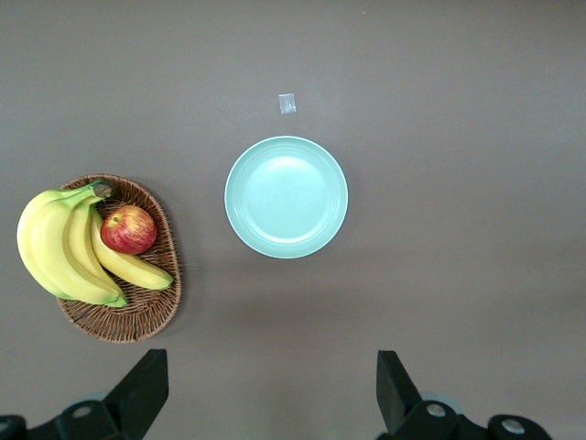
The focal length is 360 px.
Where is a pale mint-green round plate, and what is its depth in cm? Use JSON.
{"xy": [286, 196], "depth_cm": 59.0}
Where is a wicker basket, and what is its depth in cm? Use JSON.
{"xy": [149, 311], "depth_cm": 59.8}
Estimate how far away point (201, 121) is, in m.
0.575
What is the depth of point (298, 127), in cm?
58.2
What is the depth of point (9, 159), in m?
0.572
